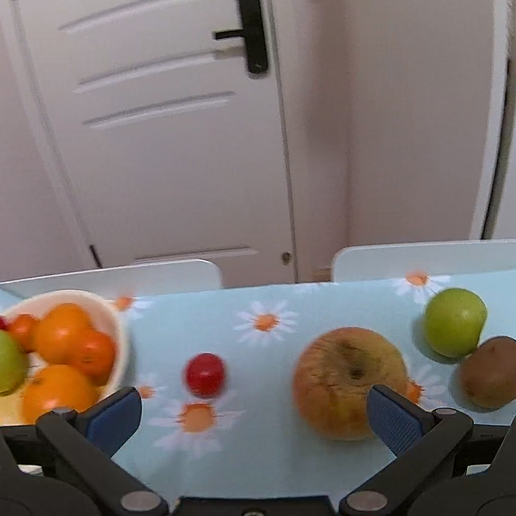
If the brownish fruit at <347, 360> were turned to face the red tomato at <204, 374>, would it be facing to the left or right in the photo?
Left
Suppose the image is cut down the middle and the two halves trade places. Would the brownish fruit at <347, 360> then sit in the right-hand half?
No
